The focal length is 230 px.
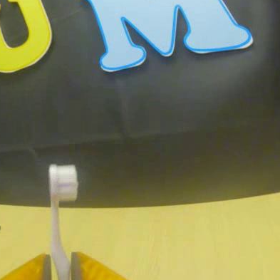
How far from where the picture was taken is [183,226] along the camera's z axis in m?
0.43

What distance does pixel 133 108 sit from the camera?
54.1 centimetres

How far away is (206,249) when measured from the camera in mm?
348

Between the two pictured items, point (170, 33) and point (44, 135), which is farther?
point (44, 135)

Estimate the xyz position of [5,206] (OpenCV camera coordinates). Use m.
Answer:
(-0.423, 0.247, 0.617)

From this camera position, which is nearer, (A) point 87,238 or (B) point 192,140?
(A) point 87,238

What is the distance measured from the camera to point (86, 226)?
0.47 meters

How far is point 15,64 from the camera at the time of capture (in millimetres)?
577

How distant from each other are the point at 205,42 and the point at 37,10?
465 millimetres

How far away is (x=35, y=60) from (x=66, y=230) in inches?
20.42

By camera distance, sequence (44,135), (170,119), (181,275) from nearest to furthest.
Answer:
(181,275), (170,119), (44,135)

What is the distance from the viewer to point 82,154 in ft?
1.98

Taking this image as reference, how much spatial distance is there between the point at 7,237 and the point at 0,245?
0.04 meters

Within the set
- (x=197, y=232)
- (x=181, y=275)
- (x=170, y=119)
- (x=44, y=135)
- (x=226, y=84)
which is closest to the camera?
(x=181, y=275)

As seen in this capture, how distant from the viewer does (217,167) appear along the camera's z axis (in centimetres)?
52.0

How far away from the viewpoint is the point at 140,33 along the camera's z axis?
489mm

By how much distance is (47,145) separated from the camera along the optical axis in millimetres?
614

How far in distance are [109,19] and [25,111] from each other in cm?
38.5

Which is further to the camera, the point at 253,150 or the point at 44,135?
the point at 44,135

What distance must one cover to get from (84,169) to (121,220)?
0.20 meters

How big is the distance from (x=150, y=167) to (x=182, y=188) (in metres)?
0.10

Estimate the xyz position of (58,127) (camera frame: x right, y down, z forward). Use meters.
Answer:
(-0.220, -0.042, 0.597)

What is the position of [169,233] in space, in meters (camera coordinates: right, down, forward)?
(0.069, 0.201, 0.414)
